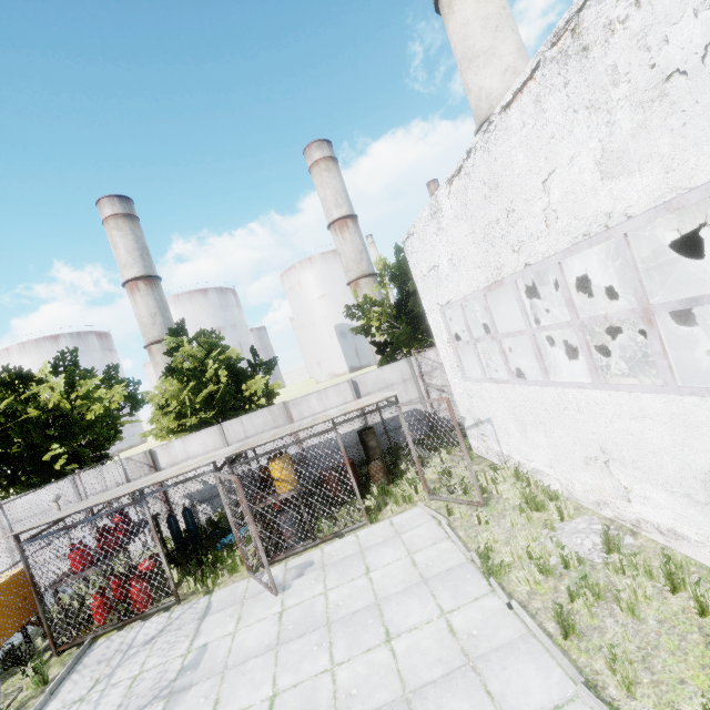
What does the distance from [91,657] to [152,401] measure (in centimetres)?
958

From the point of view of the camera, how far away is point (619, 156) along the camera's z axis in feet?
15.0

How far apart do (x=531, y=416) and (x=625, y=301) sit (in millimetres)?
8780

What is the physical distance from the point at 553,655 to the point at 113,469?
15.5 meters

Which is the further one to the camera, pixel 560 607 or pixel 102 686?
pixel 102 686

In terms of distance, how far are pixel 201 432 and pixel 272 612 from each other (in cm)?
888

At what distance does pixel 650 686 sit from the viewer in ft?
13.3

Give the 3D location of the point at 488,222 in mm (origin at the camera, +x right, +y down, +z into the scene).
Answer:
(2855, -2831, 7582)

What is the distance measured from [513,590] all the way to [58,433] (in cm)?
2007

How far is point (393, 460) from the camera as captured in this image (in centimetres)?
1441

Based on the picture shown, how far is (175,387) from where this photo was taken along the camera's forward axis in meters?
15.9

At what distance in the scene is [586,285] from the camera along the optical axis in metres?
13.4

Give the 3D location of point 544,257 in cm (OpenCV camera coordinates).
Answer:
(341, -175, 640)

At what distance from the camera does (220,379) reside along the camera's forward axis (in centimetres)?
1683

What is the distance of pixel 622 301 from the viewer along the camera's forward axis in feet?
44.6

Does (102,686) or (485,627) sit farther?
(102,686)

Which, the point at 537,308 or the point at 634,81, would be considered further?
the point at 537,308

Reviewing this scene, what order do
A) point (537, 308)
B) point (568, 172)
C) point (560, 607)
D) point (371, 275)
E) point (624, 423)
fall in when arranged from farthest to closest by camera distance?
point (371, 275), point (537, 308), point (624, 423), point (568, 172), point (560, 607)

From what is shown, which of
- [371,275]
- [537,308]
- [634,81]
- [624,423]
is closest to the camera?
[634,81]

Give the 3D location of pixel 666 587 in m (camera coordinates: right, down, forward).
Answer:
(4.53, 3.39, 5.17)

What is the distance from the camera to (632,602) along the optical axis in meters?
4.81

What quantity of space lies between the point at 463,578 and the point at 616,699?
2852 mm

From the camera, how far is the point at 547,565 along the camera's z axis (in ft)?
19.9
